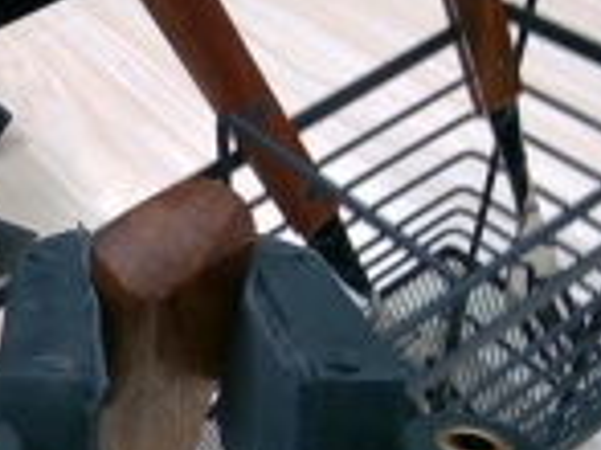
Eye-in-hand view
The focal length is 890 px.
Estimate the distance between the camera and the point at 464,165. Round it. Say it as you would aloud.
seventeen inches

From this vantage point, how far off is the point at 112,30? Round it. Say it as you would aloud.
twenty-one inches

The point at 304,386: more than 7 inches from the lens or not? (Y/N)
N

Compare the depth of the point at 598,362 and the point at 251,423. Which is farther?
the point at 598,362

